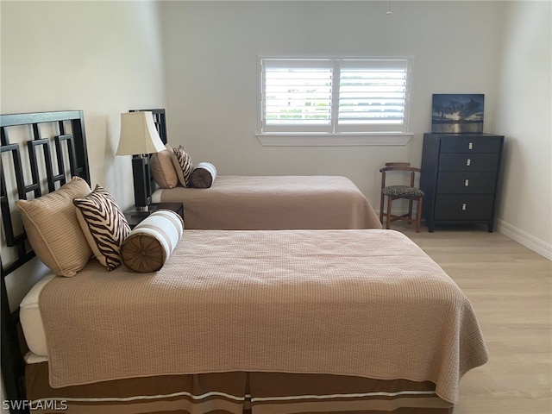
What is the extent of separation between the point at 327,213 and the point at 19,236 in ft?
7.36

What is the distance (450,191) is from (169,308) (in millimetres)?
3551

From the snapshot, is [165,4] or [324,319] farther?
[165,4]

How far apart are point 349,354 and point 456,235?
3.11 metres

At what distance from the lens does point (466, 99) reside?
456cm

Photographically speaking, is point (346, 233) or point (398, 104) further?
point (398, 104)

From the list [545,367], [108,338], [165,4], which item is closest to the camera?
[108,338]

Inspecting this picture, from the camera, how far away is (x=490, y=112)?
4641 millimetres

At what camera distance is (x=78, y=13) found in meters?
2.36

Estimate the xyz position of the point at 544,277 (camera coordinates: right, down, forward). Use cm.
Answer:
(214, 56, 331)

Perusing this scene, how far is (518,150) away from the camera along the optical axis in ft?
13.6

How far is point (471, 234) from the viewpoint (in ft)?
14.4

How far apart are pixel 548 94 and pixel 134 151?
3511 millimetres

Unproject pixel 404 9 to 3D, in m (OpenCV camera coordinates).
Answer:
(1.35, -2.08, 4.37)

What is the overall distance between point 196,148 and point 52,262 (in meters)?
3.07

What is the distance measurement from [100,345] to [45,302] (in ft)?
0.89

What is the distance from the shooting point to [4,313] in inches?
61.8

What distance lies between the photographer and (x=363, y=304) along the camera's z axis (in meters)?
1.68

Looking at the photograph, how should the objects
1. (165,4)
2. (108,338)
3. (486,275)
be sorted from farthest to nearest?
(165,4) > (486,275) > (108,338)

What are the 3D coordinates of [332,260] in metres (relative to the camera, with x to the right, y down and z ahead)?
(0.27, 0.25, 1.99)

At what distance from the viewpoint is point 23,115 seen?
67.7 inches

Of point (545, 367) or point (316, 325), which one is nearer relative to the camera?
point (316, 325)

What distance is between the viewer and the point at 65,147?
2.18 metres
